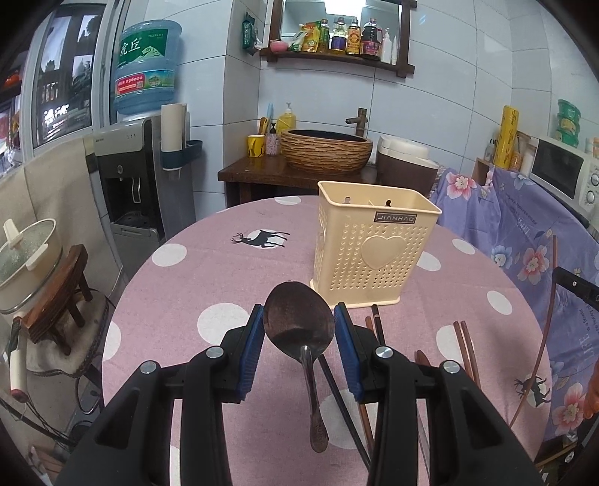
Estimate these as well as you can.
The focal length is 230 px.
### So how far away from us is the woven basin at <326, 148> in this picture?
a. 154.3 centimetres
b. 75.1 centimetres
b.

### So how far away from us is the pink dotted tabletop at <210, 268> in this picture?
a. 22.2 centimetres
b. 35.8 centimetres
b.

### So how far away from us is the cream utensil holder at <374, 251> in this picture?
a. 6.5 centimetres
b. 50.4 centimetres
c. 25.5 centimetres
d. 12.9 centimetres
c.

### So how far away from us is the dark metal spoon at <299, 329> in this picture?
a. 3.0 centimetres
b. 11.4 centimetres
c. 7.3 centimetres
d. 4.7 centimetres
b.

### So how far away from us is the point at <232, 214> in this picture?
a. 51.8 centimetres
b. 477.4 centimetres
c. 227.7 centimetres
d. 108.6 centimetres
a.

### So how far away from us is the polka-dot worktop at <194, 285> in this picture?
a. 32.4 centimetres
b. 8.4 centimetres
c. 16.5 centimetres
a.

